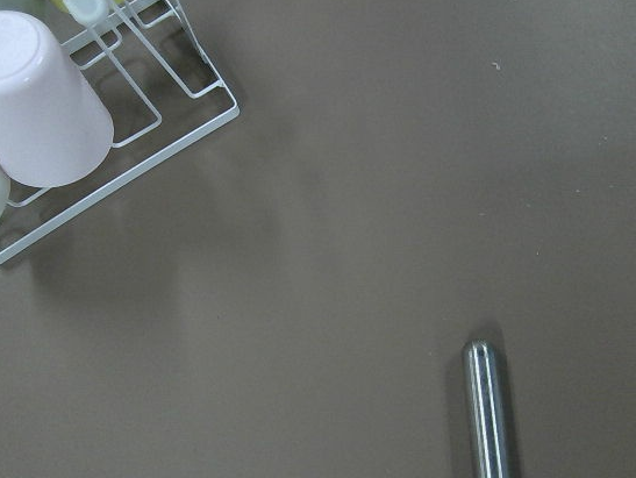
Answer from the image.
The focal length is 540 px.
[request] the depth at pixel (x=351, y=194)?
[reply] about 416 mm
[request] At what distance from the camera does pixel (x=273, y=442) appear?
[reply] about 379 mm
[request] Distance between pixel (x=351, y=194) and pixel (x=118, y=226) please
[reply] about 182 mm
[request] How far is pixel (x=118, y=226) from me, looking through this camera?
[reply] about 417 mm
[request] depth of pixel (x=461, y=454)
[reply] about 373 mm
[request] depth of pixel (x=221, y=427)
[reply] about 382 mm
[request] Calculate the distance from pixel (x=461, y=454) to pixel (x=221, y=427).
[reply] about 168 mm
